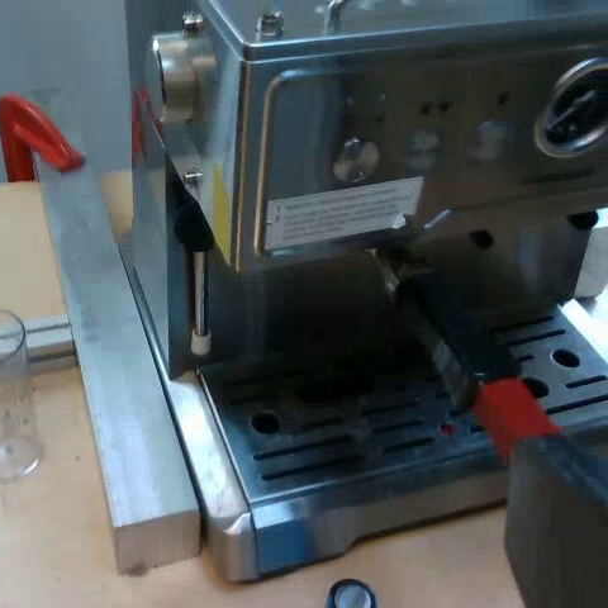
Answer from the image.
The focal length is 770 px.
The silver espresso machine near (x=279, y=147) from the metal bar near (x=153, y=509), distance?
23.5 centimetres
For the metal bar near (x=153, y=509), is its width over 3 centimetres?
yes
